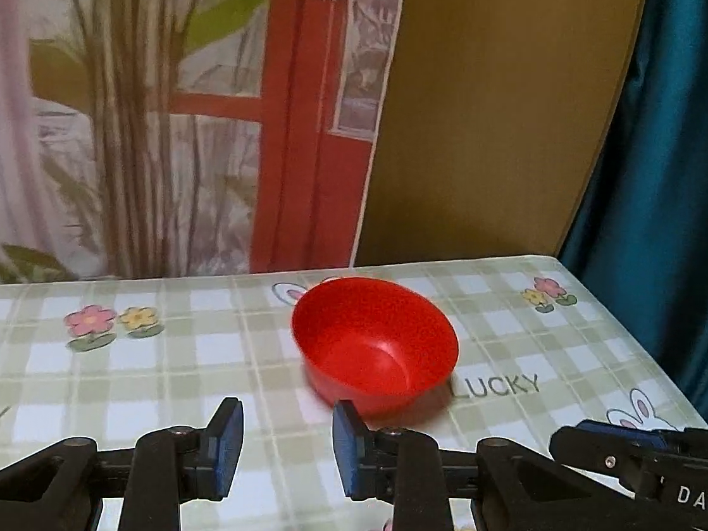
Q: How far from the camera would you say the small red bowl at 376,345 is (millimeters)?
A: 364 millimeters.
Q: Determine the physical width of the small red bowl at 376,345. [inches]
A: 4.2 inches.
